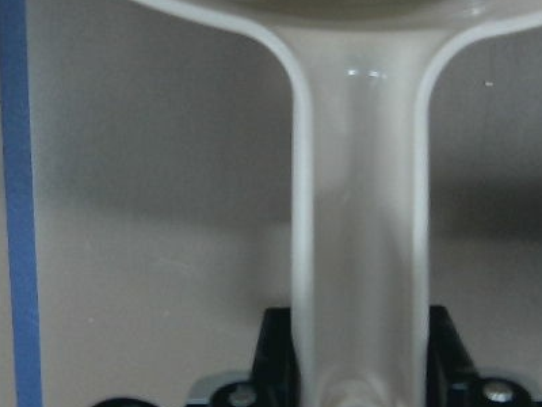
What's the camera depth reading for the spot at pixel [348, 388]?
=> Looks like 0.148 m.
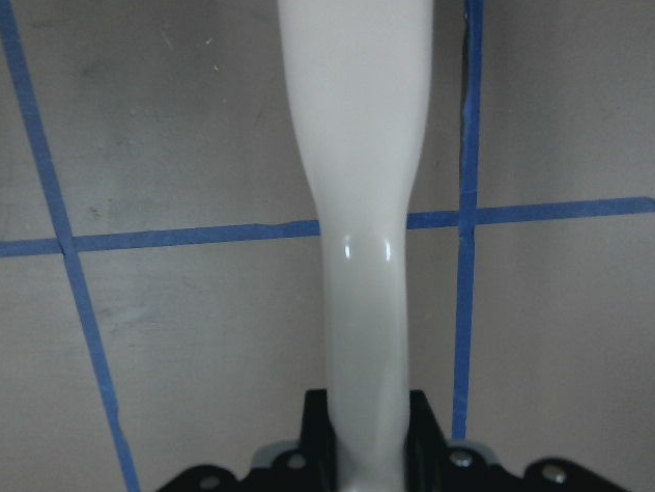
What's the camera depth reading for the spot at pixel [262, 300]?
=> Looks like 0.301 m.
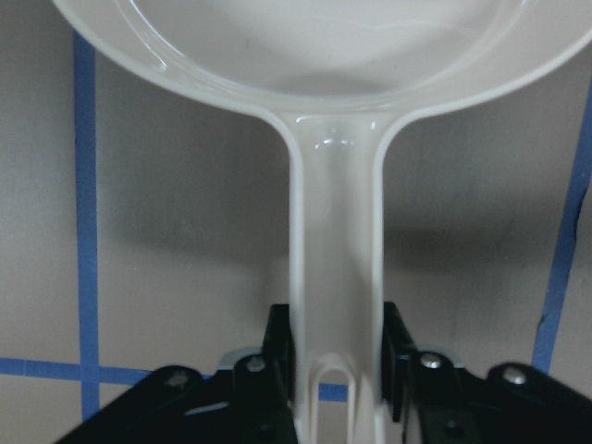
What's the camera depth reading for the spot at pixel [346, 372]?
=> Looks like 0.150 m.
